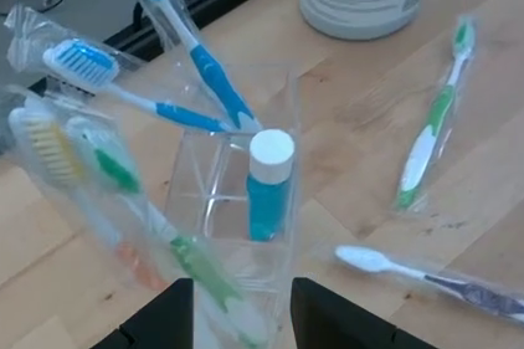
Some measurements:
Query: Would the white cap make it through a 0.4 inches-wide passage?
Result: no
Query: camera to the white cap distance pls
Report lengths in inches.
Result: The white cap sits about 8.0 inches away.
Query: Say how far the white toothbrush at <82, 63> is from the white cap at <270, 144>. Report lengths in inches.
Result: Close to 3.8 inches.
